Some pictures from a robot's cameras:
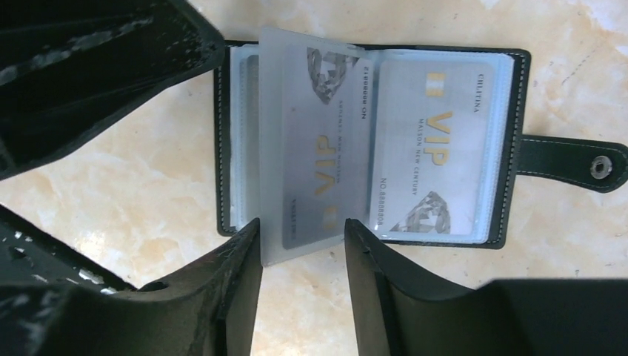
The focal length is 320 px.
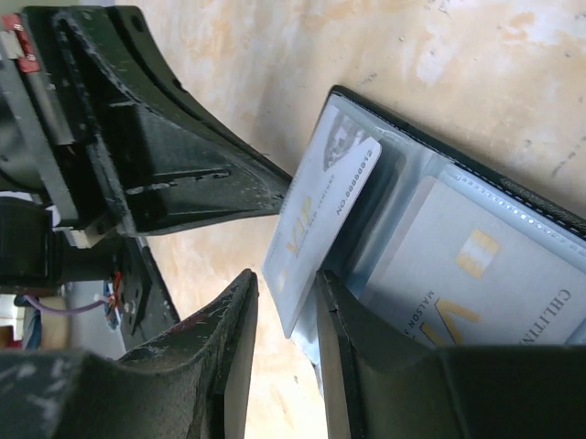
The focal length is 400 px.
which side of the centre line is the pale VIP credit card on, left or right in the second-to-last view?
Right.
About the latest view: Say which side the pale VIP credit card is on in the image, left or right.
Right.
